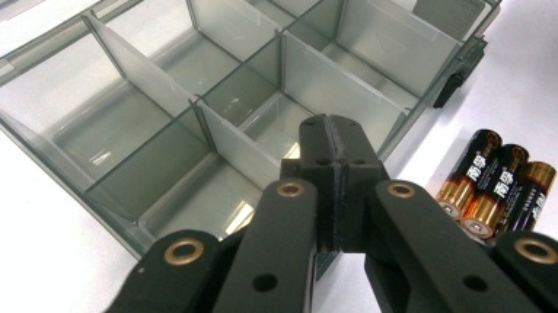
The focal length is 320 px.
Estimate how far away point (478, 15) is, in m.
0.167
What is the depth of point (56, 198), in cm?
13.8
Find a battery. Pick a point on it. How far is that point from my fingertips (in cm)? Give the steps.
Where the fingertips would meet: pixel (322, 156), depth ≈ 10.8 cm
Battery: pixel (455, 195), depth ≈ 14.1 cm
Forward = object depth - fingertip depth = 14.1 - 10.8 = 3.3 cm
Right of the fingertips ≈ 6.1 cm
Down from the fingertips ≈ 1.6 cm
Distance = √(forward² + right² + down²) = √(3.3² + 6.1² + 1.6²) = 7.1 cm
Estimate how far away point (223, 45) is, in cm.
17.5
